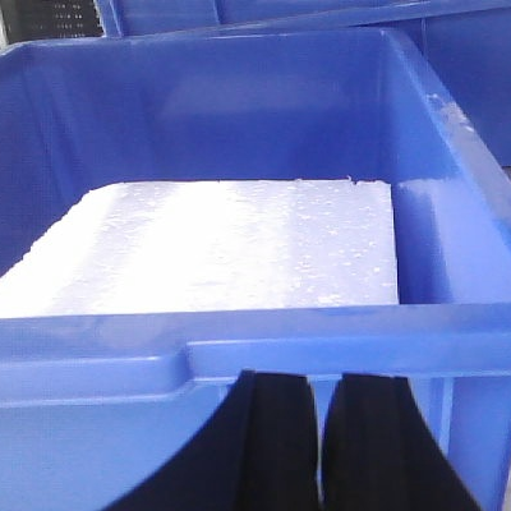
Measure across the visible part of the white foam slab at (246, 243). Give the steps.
Real span ≈ 23.6 cm
Opposite edges: (30, 251), (394, 239)
Apparent span = sqrt((394 - 30)^2 + (251 - 239)^2) = 364 px
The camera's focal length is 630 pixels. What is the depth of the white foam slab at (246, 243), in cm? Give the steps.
Depth = focal length * real span / apparent span = 630 * 23.6 / 364 = 40.8 cm
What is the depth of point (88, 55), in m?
0.574
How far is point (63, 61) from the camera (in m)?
0.572
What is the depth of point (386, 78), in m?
0.542
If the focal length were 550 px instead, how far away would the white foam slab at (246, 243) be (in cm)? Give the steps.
Depth = focal length * real span / apparent span = 550 * 23.6 / 364 = 35.7 cm
